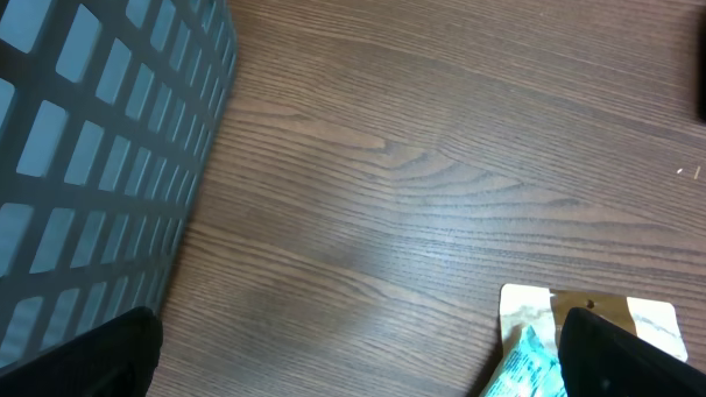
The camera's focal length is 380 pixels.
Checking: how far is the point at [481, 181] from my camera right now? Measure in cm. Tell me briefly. The distance from the camera to the point at [481, 181] is 35.0 cm.
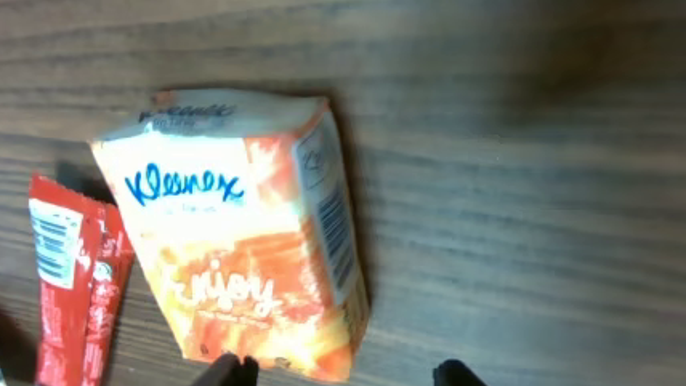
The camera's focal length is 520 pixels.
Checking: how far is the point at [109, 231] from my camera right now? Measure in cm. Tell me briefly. The distance from the camera to the point at [109, 231] is 16.2 cm.
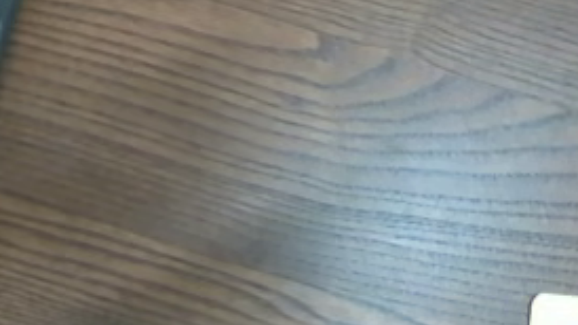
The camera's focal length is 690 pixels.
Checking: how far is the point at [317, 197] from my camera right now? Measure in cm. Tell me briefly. The distance from the camera to the point at [317, 197] is 34.3 cm.
